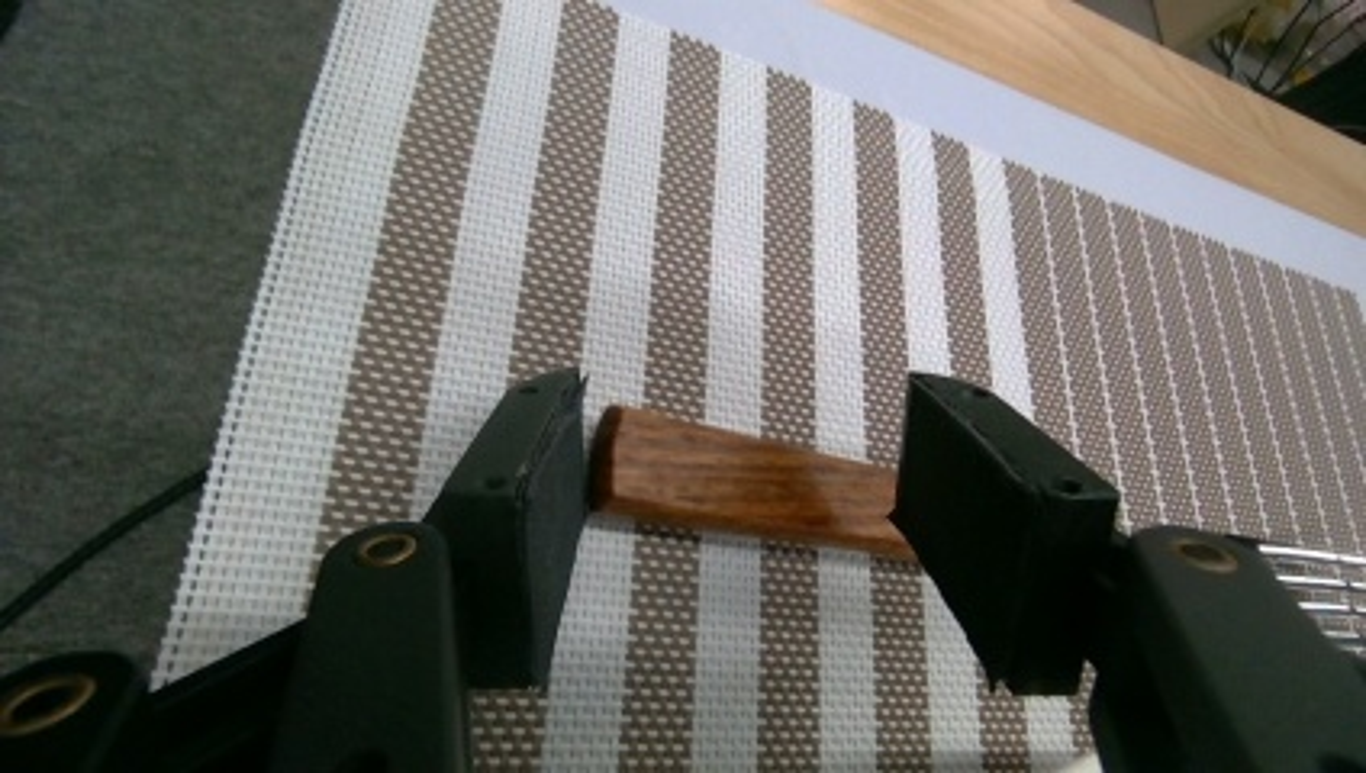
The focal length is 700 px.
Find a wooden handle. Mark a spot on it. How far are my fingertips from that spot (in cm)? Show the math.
Where the fingertips would meet: pixel (746, 426), depth ~ 11.2 cm
Wooden handle: pixel (732, 484), depth ~ 10.8 cm
Forward = object depth - fingertip depth = 10.8 - 11.2 = -0.4 cm
Right of the fingertips ~ -0.2 cm
Down from the fingertips ~ 0.9 cm
Distance = sqrt(forward**2 + right**2 + down**2) = sqrt((-0.4)**2 + (-0.2)**2 + 0.9**2) = 1.0 cm
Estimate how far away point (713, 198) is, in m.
0.135
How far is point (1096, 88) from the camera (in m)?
0.241
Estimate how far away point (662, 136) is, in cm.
13.5
